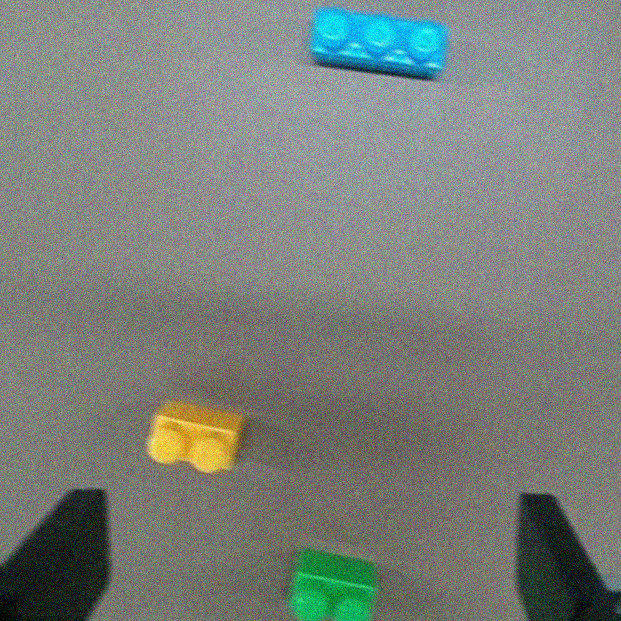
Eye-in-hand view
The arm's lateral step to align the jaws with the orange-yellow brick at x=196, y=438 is 111 millimeters left.
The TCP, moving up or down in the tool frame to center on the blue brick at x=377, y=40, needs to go 175 millimeters up.
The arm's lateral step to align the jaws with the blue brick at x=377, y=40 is 21 millimeters right.
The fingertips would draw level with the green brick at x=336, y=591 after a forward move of 345 millimeters.
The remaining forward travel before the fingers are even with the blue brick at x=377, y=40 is 335 millimeters.
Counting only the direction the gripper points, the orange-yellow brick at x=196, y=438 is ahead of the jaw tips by 345 millimeters.
